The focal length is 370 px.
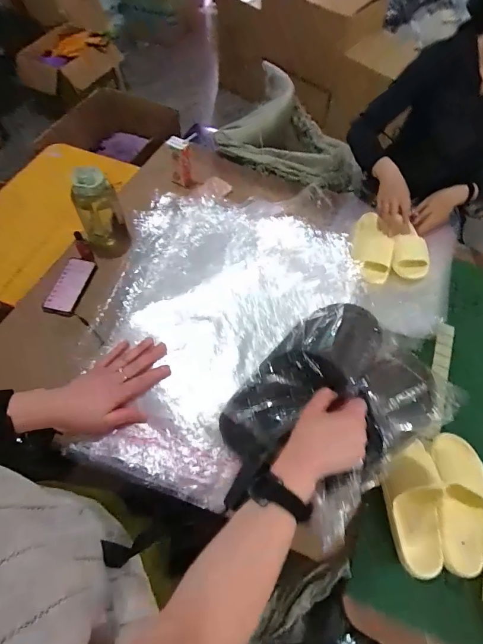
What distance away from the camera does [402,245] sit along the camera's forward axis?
39.39 inches

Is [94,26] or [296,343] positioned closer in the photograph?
[296,343]

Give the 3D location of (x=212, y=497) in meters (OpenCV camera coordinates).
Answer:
(-0.039, 0.236, 0.491)

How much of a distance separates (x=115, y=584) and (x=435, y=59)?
134.1 centimetres

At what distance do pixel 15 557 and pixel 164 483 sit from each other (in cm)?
25.3

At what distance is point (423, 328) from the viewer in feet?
2.994

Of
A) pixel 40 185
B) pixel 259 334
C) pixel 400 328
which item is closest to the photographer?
pixel 259 334

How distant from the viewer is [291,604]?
71.4 centimetres

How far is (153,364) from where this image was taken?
1.830ft

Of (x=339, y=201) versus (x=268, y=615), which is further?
(x=339, y=201)

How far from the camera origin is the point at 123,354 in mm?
562

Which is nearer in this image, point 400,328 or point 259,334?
point 259,334

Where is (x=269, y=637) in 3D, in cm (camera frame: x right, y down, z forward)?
(5.7, 65.0, 75.2)

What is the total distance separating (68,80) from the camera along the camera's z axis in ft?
6.613

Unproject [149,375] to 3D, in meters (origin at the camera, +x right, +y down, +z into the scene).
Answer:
(-0.138, 0.080, 0.548)

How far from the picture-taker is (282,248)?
655 mm

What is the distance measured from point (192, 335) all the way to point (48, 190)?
92.0 cm

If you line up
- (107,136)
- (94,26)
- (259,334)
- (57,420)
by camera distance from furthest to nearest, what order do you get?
(94,26)
(107,136)
(259,334)
(57,420)

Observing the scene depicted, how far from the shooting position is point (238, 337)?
0.601 metres

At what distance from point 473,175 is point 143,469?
1379 mm

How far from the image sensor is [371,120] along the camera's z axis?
1143mm

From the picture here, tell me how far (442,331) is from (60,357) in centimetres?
117.5

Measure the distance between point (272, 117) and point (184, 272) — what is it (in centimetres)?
83.7
